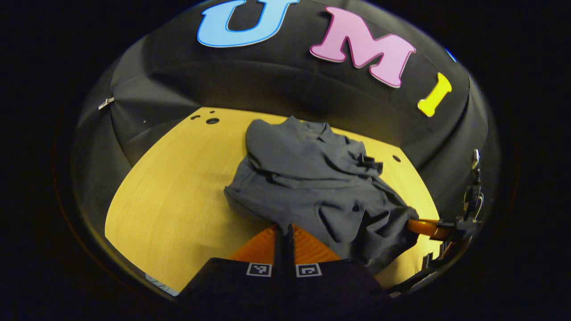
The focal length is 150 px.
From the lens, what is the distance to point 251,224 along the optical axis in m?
0.236

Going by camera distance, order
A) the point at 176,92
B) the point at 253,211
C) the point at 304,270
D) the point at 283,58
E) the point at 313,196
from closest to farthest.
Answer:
the point at 304,270 < the point at 253,211 < the point at 313,196 < the point at 283,58 < the point at 176,92

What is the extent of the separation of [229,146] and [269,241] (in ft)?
1.163

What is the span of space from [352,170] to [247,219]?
0.935ft

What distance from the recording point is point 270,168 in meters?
0.312

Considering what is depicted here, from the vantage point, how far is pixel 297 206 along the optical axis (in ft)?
0.868

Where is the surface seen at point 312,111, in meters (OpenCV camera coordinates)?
(0.111, -0.243, 0.540)

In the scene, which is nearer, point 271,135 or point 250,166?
point 250,166

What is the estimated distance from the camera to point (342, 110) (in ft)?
1.657

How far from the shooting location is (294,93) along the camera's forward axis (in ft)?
1.529

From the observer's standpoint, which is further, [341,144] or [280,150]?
[341,144]

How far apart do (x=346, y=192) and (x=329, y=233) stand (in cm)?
12.0

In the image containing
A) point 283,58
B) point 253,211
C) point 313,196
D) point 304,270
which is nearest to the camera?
point 304,270

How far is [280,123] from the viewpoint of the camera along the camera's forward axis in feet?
1.698

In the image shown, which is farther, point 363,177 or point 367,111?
point 367,111

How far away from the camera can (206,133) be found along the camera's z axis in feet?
1.402

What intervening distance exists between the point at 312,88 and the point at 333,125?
22.9 centimetres

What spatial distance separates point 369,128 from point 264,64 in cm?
53.9

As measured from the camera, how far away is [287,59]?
338 mm

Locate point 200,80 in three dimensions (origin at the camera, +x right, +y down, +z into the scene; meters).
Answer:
(-0.335, -0.380, 0.403)

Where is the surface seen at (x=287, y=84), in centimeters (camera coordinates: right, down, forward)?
(0.8, -31.9, 42.9)

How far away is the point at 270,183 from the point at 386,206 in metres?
0.294

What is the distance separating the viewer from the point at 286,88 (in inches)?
17.73
